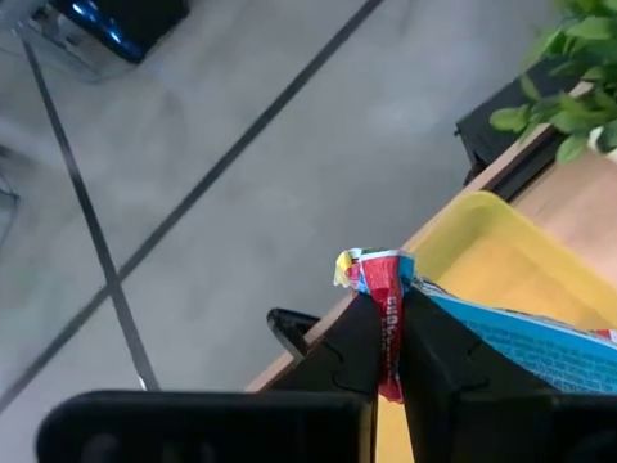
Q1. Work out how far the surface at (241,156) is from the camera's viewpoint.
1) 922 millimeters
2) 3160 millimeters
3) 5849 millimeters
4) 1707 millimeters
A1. 4

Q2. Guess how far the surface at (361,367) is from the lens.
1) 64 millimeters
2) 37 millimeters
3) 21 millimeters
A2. 1

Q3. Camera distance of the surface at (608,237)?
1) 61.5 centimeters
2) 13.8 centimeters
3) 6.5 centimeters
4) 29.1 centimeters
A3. 4

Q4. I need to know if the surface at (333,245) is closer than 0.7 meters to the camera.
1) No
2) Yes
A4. 1

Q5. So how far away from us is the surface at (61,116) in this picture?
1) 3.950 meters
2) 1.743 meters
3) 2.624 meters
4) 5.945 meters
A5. 3

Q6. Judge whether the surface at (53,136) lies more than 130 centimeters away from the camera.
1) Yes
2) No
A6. 1

